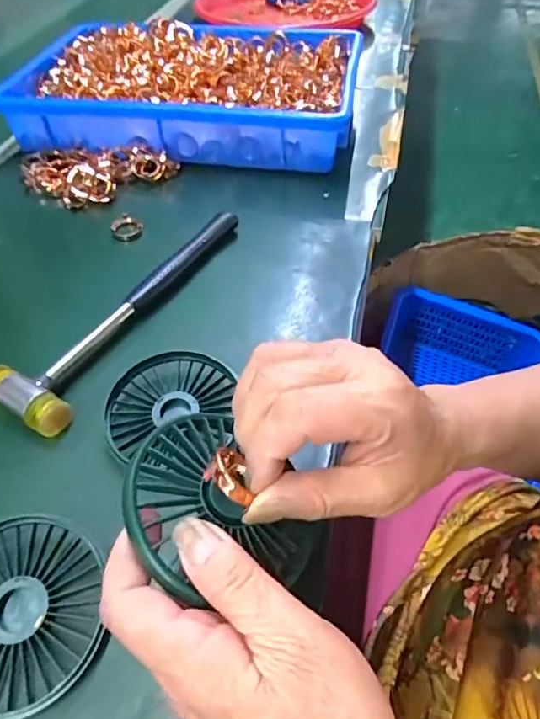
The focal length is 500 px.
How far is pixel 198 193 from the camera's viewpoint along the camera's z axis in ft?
1.609

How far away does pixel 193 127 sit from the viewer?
1.551 feet

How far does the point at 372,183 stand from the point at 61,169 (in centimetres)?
30.7

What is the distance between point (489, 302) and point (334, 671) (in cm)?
101.2

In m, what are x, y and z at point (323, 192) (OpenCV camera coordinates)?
(0.052, -0.162, 0.480)

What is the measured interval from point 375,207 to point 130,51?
341mm

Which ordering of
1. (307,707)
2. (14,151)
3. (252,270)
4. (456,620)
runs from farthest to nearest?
1. (14,151)
2. (252,270)
3. (456,620)
4. (307,707)

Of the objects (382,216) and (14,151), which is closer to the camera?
(382,216)

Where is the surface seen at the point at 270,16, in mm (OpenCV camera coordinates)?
(1, -540, 777)

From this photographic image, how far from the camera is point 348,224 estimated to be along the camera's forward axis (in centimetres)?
44.2

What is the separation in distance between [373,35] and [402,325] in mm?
472

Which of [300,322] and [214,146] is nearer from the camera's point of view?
[300,322]

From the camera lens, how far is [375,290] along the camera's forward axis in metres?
0.887

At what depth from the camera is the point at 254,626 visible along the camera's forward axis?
0.169 meters

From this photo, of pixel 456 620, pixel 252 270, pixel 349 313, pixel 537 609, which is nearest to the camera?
pixel 537 609

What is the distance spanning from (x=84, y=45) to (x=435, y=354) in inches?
29.56

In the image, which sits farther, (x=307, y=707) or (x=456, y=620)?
(x=456, y=620)

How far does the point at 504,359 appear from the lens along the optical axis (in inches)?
37.20

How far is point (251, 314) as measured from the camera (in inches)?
14.88

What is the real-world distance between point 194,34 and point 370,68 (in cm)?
25.6

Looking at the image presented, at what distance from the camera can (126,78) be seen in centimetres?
54.5

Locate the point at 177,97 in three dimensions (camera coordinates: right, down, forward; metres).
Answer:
(-0.104, -0.295, 0.554)

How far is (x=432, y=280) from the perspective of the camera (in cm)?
101.6
